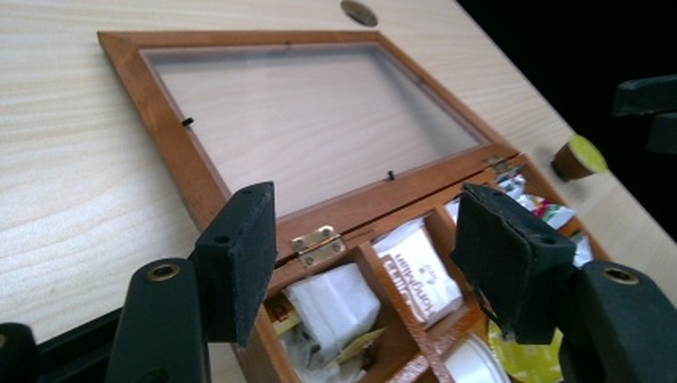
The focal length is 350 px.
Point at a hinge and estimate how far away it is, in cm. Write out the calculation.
Position in the image: (318, 244)
Opposite edges: (313, 232), (324, 258)
Apparent size = sqrt((324 - 313)**2 + (258 - 232)**2) = 28 px
Actual size ~ 1.4 cm
Distance = focal length * actual size / apparent size = 350 * 1.4 / 28 = 17.5 cm
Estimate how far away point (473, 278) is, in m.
0.090
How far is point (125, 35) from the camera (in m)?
0.225
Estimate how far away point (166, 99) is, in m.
0.199
